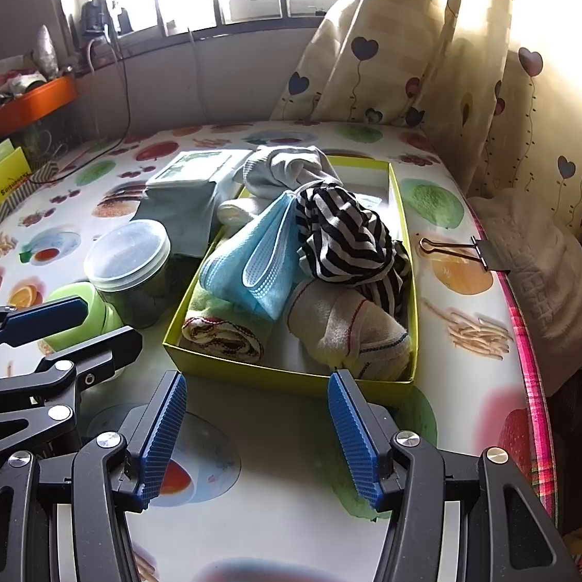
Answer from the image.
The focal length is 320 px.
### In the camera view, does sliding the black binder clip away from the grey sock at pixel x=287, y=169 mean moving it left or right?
Right.

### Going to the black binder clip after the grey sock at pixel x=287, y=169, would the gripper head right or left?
Right.

